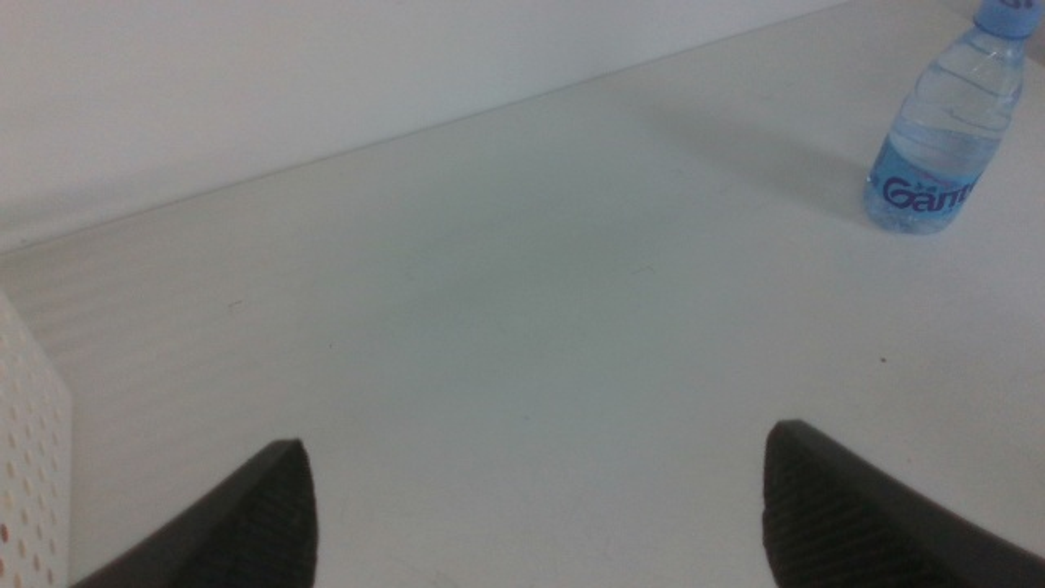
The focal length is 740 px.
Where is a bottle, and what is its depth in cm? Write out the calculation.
Position in the image: (938, 139)
Edges: (914, 86), (1001, 138)
Span in the image = √((1001 − 914)² + (138 − 86)²) = 101 px
True span ≈ 6.1 cm
Depth = focal length × true span ÷ span in the image = 740 × 6.1 ÷ 101 = 44.7 cm
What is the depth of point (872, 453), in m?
0.413
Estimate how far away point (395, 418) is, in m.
0.433
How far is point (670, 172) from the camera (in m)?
0.577
